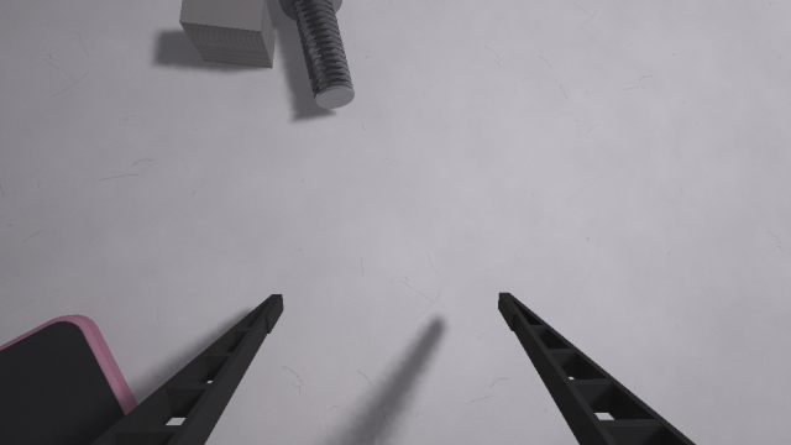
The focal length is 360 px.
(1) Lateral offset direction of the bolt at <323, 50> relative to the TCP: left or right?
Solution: Left.
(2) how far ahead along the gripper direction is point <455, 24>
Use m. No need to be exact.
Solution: 0.09 metres.
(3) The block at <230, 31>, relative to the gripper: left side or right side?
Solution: Left.
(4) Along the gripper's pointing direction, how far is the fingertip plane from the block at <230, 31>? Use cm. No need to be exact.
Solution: 4 centimetres.
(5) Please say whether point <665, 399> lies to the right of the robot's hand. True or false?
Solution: True.
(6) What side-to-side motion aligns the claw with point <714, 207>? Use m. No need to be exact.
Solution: Right by 0.19 metres.
